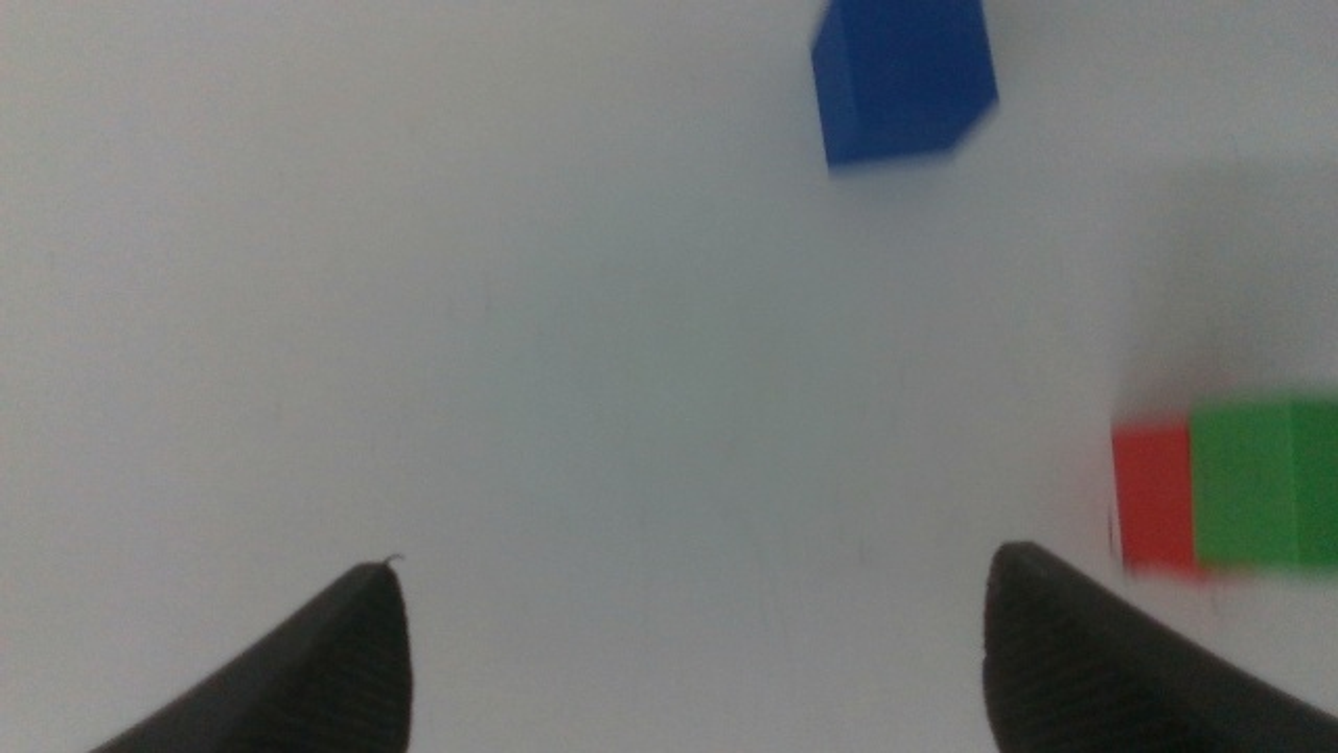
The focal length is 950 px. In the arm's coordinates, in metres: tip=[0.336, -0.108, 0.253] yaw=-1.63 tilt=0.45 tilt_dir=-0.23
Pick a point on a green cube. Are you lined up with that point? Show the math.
Green cube: at (1265, 440)
Going straight down, the gripper lands at: (636, 511)
Offset right in the picture ≈ 0.179 m
Offset up in the picture ≈ 0.020 m
Picture right, in the arm's axes = (cos(yaw), sin(yaw)) = (cos(-1.63), sin(-1.63)) = (-0.059, -0.998)
Picture up, in the arm's axes = (-sin(yaw), cos(yaw)) = (0.998, -0.059)
Move = offset right · picture right + offset up · picture up = 0.179 · (-0.059, -0.998) + 0.020 · (0.998, -0.059) = (0.009, -0.180) m
Goal = tip + move = (0.336, -0.108) + (0.009, -0.180) = (0.345, -0.288) m
Length of the move = √(0.009² + (-0.180)²) = 0.180 m
Lined up (within 0.02 m)? 0.180 ≥ 0.02, so no
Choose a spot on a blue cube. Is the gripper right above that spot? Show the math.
Blue cube: at (904, 70)
Going straight down, the gripper lands at: (636, 511)
Offset right in the picture ≈ 0.094 m
Offset up in the picture ≈ 0.150 m
Picture right, in the arm's axes = (cos(yaw), sin(yaw)) = (cos(-1.63), sin(-1.63)) = (-0.059, -0.998)
Picture up, in the arm's axes = (-sin(yaw), cos(yaw)) = (0.998, -0.059)
Move = offset right · picture right + offset up · picture up = 0.094 · (-0.059, -0.998) + 0.150 · (0.998, -0.059) = (0.144, -0.103) m
Goal = tip + move = (0.336, -0.108) + (0.144, -0.103) = (0.480, -0.211) m
Length of the move = √(0.144² + (-0.103)²) = 0.177 m
Lined up (within 0.02 m)? 0.177 ≥ 0.02, so no
